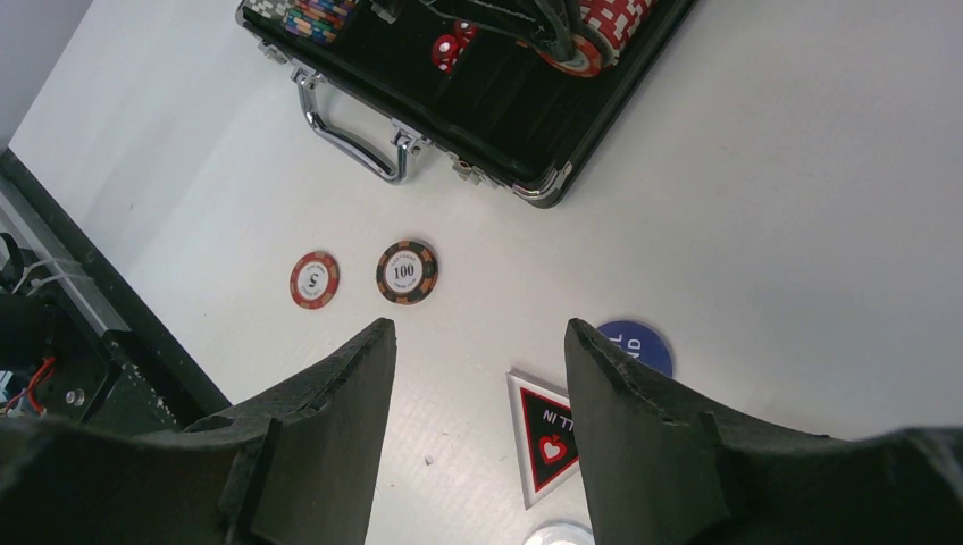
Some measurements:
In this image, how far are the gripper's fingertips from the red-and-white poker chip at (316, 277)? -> 22.2 centimetres.
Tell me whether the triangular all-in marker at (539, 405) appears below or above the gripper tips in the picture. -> Below.
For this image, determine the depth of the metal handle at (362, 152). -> 33.4 centimetres.
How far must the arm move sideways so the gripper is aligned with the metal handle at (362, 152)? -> Left 8.2 centimetres.
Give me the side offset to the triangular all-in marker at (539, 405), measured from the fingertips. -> Right 3.1 centimetres.
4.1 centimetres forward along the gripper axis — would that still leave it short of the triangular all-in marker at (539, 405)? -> No.
